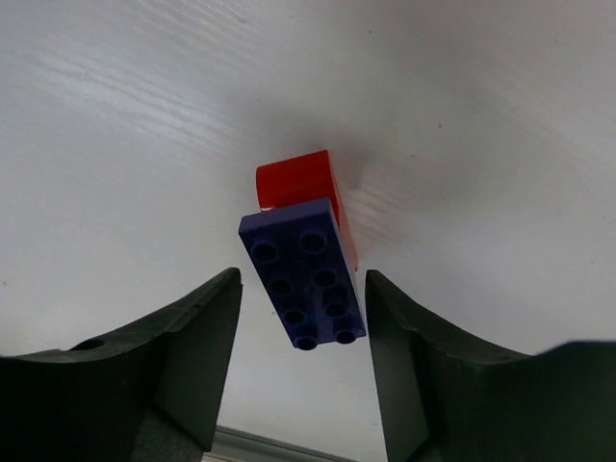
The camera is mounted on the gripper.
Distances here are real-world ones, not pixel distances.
The Euclidean distance from the spot at pixel (x=84, y=293) to the spot at pixel (x=396, y=15) measures 21 cm.
distance from the spot at pixel (x=103, y=248) to the spot at pixel (x=68, y=445) is roughly 16 cm
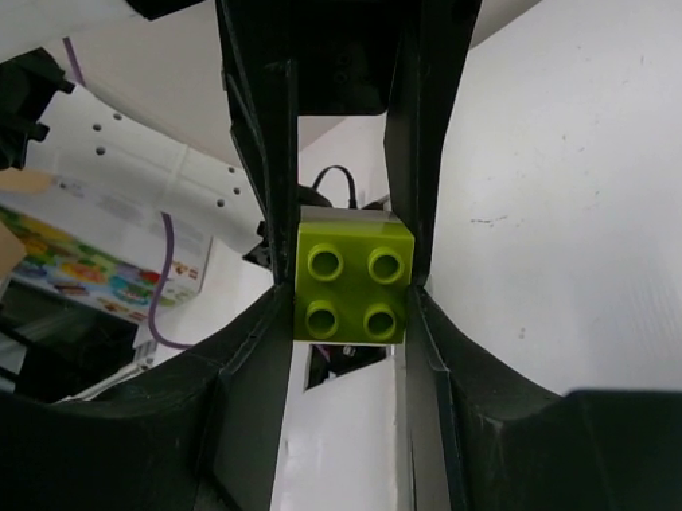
The Euclidean distance from the spot at pixel (x=662, y=289) to the spot at pixel (x=517, y=127) measures 24 cm.
distance from the spot at pixel (x=533, y=14) to the spot at pixel (x=449, y=133) is roughly 17 cm
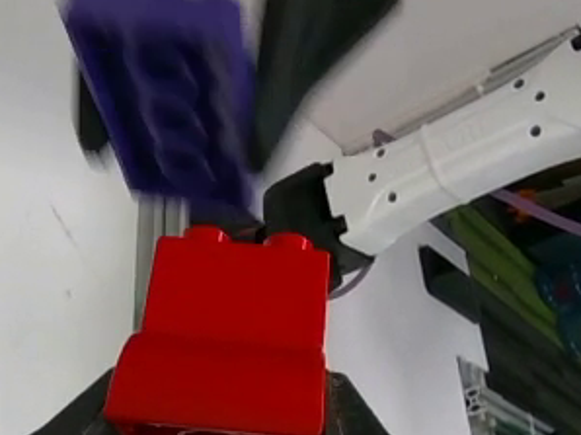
The Euclidean distance from the spot at pixel (x=517, y=408) to the spot at pixel (x=334, y=307) measures 41 cm.
distance from the spot at pixel (x=367, y=344) to the spot at pixel (x=521, y=36) is roughly 36 cm
